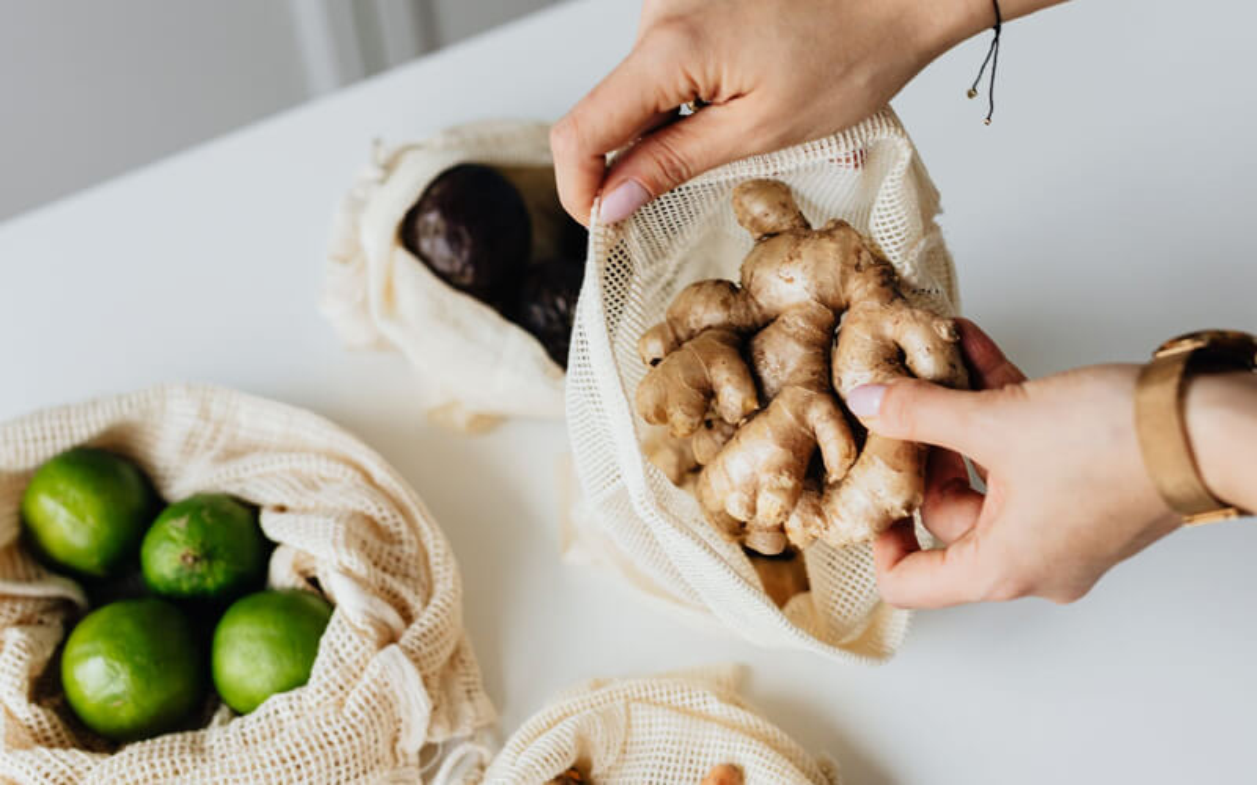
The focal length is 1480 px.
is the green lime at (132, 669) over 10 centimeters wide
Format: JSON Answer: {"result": false}
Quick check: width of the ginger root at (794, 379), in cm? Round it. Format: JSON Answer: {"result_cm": 13}
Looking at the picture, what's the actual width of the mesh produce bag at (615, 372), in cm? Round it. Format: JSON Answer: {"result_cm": 18}
